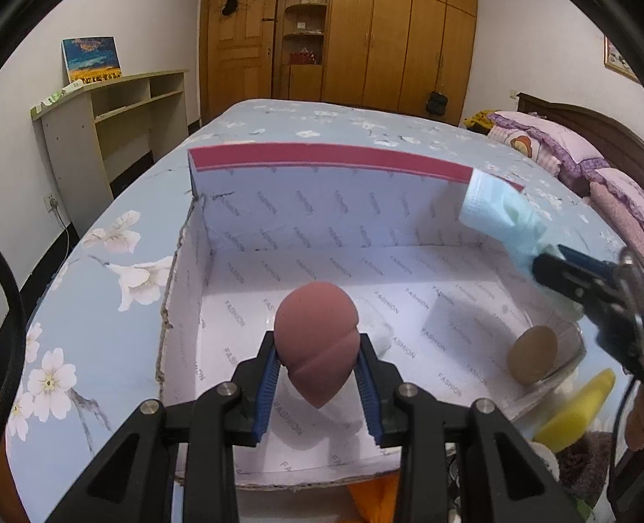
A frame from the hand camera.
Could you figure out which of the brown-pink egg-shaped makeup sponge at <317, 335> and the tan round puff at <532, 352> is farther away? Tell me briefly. The tan round puff is further away.
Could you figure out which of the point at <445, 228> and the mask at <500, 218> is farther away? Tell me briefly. The point at <445, 228> is further away.
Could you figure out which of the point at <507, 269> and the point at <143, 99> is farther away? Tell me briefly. The point at <143, 99> is further away.
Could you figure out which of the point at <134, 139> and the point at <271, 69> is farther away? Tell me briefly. The point at <271, 69> is further away.
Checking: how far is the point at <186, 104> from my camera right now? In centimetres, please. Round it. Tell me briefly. Roughly 219 cm from the viewpoint.
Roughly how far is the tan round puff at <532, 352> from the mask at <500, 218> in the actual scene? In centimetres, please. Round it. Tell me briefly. Roughly 10 cm in a straight line.
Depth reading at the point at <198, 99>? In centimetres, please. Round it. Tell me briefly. Around 245 cm.
